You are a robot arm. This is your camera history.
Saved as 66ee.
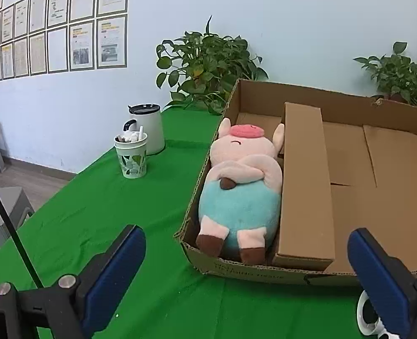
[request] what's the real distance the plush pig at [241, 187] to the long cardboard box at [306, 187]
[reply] 7.3 cm
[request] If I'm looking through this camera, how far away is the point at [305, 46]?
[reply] 102.5 cm
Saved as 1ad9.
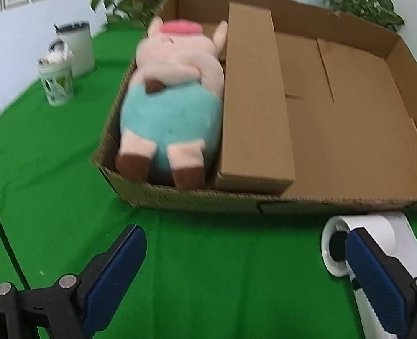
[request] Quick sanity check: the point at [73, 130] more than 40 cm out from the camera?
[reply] no
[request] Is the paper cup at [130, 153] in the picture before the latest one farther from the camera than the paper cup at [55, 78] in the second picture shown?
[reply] yes
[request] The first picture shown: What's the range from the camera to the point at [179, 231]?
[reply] 25.8 cm
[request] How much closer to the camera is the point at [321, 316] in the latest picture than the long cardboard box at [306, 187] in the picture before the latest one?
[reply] 9.1 cm
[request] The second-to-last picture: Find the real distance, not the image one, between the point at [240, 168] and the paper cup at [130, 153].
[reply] 26.8 cm
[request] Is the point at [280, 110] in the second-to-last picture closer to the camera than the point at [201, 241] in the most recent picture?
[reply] no
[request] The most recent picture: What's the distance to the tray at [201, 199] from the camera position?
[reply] 20.4 cm
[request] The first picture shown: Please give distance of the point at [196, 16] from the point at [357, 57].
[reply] 81.0 cm
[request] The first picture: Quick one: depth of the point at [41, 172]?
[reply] 189.9 cm
